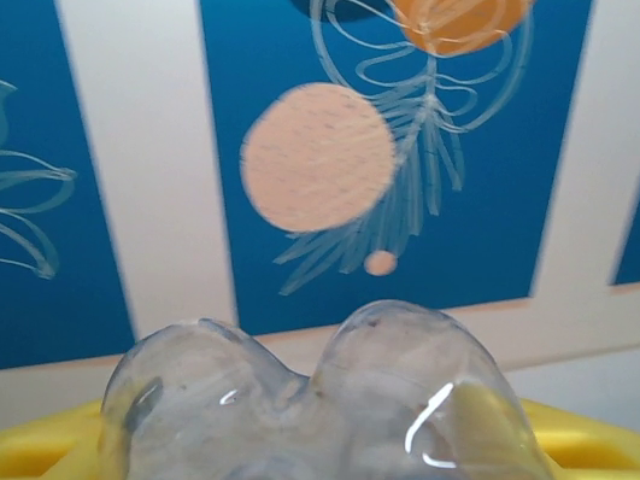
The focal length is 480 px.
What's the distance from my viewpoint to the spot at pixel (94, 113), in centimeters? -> I'd say 45.4 centimeters.
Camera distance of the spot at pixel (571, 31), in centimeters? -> 51.8 centimeters, roughly.
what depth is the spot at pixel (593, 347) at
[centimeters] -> It's roughly 75.9 centimeters from the lens.
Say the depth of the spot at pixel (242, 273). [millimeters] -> Around 570 millimeters.
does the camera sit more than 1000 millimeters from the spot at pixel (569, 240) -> No
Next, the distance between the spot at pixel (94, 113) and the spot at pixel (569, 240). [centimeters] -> Roughly 60.5 centimeters.
